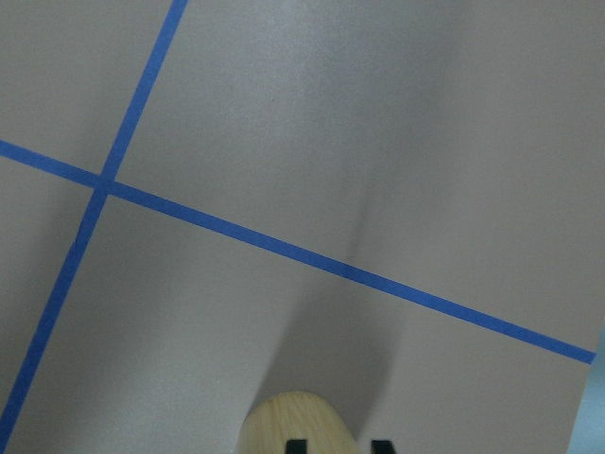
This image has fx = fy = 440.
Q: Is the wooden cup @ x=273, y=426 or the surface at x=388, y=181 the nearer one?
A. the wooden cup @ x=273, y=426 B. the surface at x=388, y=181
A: A
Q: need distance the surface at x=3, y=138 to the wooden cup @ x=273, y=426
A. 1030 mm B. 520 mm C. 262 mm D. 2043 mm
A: C
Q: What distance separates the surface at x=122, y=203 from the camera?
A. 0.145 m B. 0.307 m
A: B
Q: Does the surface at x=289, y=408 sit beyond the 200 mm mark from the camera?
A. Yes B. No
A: A
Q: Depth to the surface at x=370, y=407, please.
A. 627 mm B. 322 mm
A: B
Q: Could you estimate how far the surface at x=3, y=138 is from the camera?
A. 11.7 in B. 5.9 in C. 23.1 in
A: A
